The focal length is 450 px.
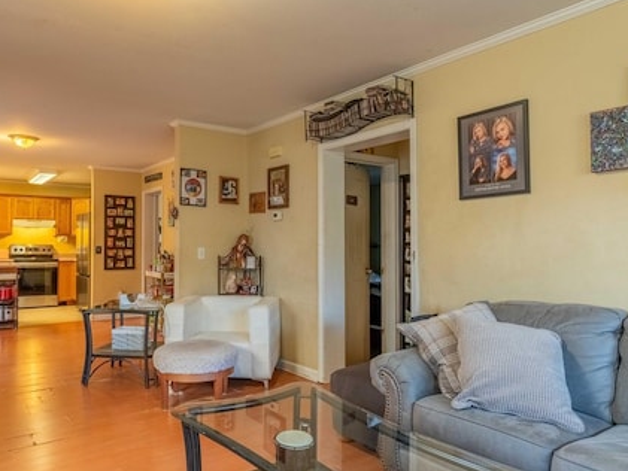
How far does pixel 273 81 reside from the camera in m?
3.49

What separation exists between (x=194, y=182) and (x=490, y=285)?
9.34ft

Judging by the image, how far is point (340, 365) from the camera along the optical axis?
4127 millimetres

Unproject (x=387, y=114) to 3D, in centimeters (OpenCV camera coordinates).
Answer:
(50, -85, 337)

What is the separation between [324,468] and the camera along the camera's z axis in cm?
169

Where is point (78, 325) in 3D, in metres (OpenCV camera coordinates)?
(-3.52, 1.34, 6.29)

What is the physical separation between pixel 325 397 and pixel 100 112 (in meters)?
3.42

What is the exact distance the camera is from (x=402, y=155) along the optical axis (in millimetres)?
4579

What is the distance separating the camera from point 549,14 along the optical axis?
8.80 feet

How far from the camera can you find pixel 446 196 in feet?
10.3

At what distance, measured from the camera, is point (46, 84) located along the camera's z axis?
3349mm

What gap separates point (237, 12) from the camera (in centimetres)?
245

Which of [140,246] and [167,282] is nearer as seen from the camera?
[167,282]

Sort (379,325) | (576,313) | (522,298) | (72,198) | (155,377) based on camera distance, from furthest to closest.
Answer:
(72,198) → (379,325) → (155,377) → (522,298) → (576,313)

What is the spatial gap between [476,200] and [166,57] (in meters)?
2.20

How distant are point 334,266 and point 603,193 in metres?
2.07

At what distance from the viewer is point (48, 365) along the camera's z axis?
162 inches

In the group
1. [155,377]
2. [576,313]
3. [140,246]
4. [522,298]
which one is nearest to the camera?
[576,313]

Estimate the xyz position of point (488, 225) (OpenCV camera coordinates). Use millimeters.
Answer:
(1042, -49, 2920)

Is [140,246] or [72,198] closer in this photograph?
[140,246]

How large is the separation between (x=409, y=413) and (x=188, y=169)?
3200 mm

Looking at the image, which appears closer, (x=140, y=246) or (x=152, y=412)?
(x=152, y=412)

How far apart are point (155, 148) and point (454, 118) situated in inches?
154
